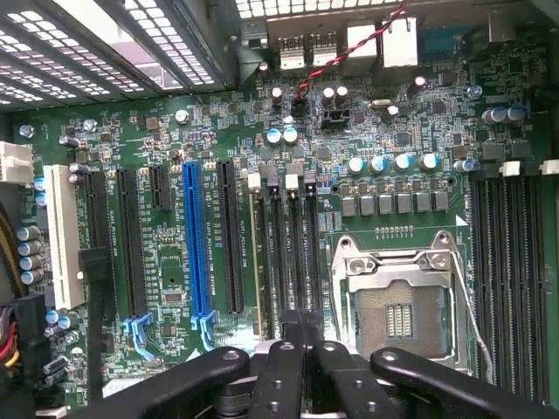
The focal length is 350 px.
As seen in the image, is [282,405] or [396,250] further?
[396,250]

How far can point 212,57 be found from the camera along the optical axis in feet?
0.531

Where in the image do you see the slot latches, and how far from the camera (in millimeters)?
(292, 182), 185 millimeters

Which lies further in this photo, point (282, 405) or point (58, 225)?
point (58, 225)

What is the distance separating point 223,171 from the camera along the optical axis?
19.9cm

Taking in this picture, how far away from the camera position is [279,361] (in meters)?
0.098

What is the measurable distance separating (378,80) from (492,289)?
13.7cm

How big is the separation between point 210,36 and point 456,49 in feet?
0.456

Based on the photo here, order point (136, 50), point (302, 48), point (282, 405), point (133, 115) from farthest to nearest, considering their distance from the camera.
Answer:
point (133, 115)
point (302, 48)
point (136, 50)
point (282, 405)

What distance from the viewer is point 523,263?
19.5cm

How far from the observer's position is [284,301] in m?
0.204

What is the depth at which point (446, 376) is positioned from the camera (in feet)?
0.293

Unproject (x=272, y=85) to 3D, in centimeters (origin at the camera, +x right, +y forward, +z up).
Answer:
(-0.4, 20.4, 7.6)

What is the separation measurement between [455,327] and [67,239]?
9.25 inches

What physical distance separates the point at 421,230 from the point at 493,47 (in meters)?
0.104

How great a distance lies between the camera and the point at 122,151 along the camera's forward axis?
21.2cm

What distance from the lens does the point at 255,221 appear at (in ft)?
0.674

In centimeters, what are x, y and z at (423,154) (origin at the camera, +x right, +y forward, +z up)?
(8.4, 19.9, 3.5)
